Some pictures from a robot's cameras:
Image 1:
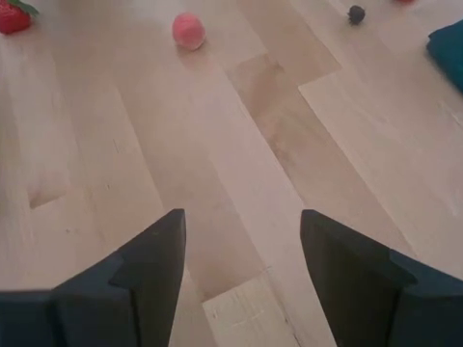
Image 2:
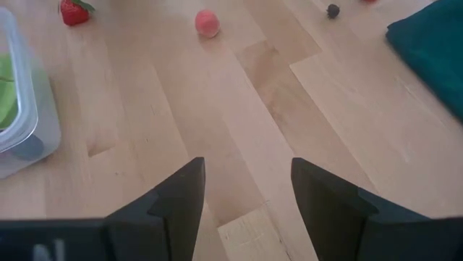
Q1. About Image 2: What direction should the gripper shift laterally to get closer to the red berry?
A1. Left

